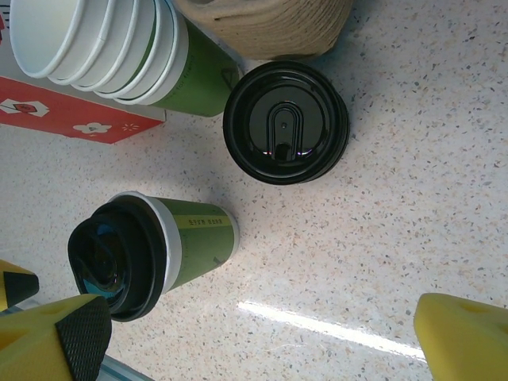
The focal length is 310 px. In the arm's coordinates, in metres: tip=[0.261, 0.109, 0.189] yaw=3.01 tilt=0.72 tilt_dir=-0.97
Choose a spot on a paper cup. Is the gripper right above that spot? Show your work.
Paper cup: at (119, 33)
Where the gripper would land: (372, 245)
Offset right in the image ≈ -0.112 m
Offset up in the image ≈ 0.135 m
Image right, in the arm's axes = (cos(yaw), sin(yaw)) = (cos(3.01), sin(3.01)) = (-0.991, 0.131)
Image up, in the arm's axes = (-sin(yaw), cos(yaw)) = (-0.131, -0.991)
Move = offset right · image right + offset up · image up = -0.112 · (-0.991, 0.131) + 0.135 · (-0.131, -0.991) = (0.093, -0.148) m
New position = tip + move = (0.261, 0.109) + (0.093, -0.148) = (0.354, -0.039) m
Distance to move = √(0.093² + (-0.148)²) = 0.175 m
Lined up (within 0.02 m)? 0.175 ≥ 0.02, so no
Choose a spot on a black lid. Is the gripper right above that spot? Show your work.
Black lid: at (286, 121)
Where the gripper would land: (372, 245)
Offset right in the image ≈ -0.052 m
Offset up in the image ≈ 0.098 m
Image right, in the arm's axes = (cos(yaw), sin(yaw)) = (cos(3.01), sin(3.01)) = (-0.991, 0.131)
Image up, in the arm's axes = (-sin(yaw), cos(yaw)) = (-0.131, -0.991)
Move = offset right · image right + offset up · image up = -0.052 · (-0.991, 0.131) + 0.098 · (-0.131, -0.991) = (0.039, -0.104) m
New position = tip + move = (0.261, 0.109) + (0.039, -0.104) = (0.300, 0.005) m
Distance to move = √(0.039² + (-0.104)²) = 0.111 m
Lined up (within 0.02 m)? 0.111 ≥ 0.02, so no
